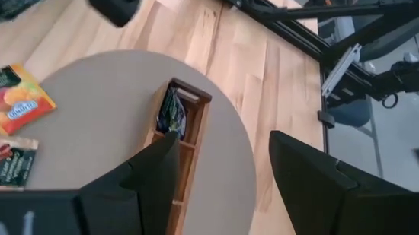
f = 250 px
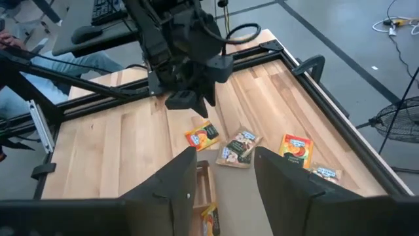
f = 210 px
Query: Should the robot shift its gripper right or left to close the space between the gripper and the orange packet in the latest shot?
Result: right
